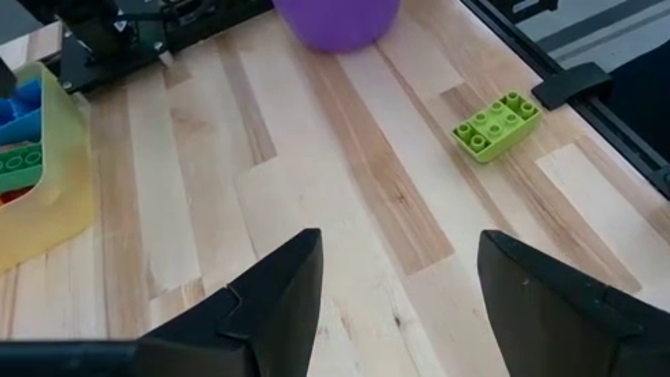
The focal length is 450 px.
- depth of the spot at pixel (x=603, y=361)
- 5.9 cm or so.
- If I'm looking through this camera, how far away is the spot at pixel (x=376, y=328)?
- 29.3 cm.
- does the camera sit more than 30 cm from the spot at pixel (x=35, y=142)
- Yes.
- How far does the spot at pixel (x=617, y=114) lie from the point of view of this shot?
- Approximately 32.7 cm.
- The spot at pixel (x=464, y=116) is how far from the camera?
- About 36.6 cm from the camera.
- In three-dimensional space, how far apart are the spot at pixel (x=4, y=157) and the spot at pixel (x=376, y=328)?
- I get 36.6 cm.
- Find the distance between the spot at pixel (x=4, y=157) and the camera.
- About 41.6 cm.
